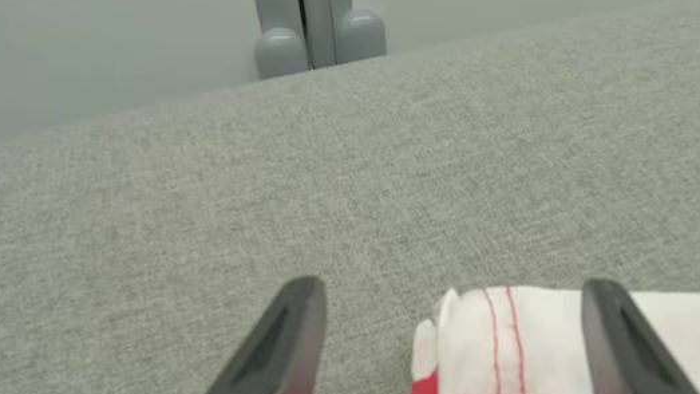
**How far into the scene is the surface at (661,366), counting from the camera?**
About 7.8 centimetres from the camera.

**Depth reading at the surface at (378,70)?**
Maybe 25.1 centimetres.

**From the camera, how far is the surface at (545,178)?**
The camera is 18.6 centimetres from the surface at (545,178).

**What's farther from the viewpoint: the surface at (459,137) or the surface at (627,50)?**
Looks like the surface at (627,50).

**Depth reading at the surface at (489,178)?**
Around 18.9 centimetres.

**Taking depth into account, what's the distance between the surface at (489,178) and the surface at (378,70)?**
I'd say 8.1 centimetres.

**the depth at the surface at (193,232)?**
Depth: 18.3 centimetres.

